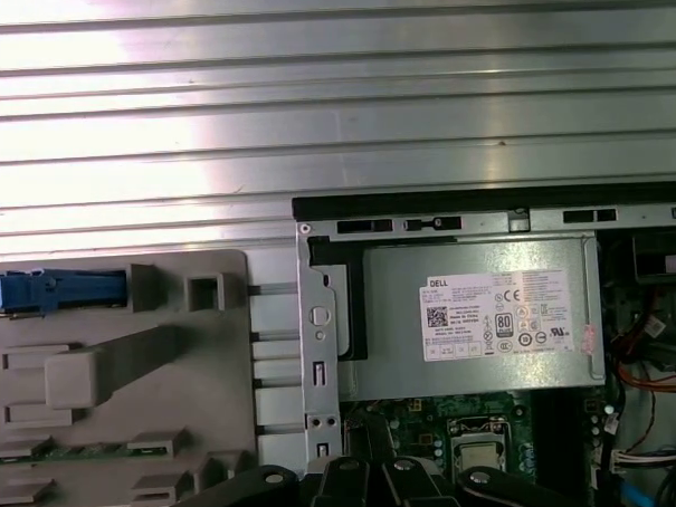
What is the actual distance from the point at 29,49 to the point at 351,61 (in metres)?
0.281

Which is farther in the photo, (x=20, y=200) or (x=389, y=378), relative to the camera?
(x=20, y=200)

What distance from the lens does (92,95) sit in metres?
0.385

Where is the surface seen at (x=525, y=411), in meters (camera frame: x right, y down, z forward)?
(0.154, 0.130, 0.358)

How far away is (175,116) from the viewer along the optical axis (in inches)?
15.17

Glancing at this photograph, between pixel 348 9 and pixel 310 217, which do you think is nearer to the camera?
pixel 310 217

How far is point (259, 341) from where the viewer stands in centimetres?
37.6

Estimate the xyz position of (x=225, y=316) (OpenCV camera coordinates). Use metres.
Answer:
(-0.095, 0.053, 0.372)

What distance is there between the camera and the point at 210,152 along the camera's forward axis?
1.260ft

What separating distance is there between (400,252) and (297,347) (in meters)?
0.186

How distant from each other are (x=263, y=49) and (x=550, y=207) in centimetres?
28.9

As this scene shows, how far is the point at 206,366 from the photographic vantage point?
36.8 cm

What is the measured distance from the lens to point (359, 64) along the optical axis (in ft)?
1.280

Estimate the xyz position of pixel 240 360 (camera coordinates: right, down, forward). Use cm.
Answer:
(-8.2, 9.0, 37.0)

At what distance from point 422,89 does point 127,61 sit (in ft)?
0.852

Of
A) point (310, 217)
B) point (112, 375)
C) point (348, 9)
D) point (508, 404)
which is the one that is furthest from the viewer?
point (348, 9)

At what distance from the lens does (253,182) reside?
383mm

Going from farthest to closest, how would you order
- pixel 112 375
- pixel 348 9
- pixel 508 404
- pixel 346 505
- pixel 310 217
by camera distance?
1. pixel 348 9
2. pixel 508 404
3. pixel 112 375
4. pixel 310 217
5. pixel 346 505

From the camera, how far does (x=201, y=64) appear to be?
0.388m

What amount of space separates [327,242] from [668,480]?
309 mm

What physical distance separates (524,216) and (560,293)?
0.045 meters

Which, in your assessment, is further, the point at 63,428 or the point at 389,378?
the point at 63,428

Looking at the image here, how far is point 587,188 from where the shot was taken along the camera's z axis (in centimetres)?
21.8
